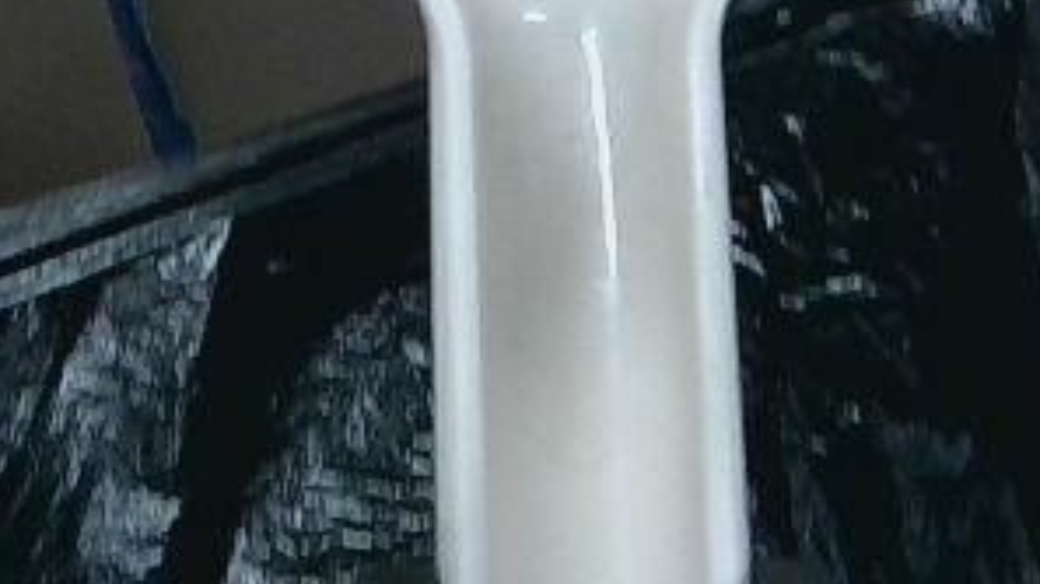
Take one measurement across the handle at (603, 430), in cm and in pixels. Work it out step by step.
True span: about 3.0 cm
Edge pixels: (439, 434), (740, 427)
Span in pixels = sqrt((740 - 439)^2 + (434 - 427)^2) = 301 px
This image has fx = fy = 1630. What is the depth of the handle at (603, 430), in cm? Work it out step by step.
Distance = focal length * true span / span in pixels = 1630 * 3.0 / 301 = 16.2 cm
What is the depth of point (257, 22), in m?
0.405
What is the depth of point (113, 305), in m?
0.293
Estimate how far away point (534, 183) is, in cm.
16.6
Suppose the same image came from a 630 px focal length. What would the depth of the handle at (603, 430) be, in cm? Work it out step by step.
Distance = focal length * true span / span in pixels = 630 * 3.0 / 301 = 6.3 cm
